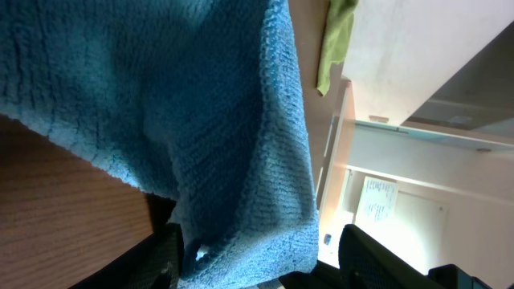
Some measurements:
> Along the gripper's forward direction, how far do the fingertips have left to the cloth at (152, 83) in cm? Tell me briefly.
Roughly 5.0 cm ahead of the tips.
> Please give the horizontal and the vertical move that line up the jaws with the cloth at (152, 83). (in cm) Tell me briefly.
Just 4.9 cm to the left and 4.5 cm up.
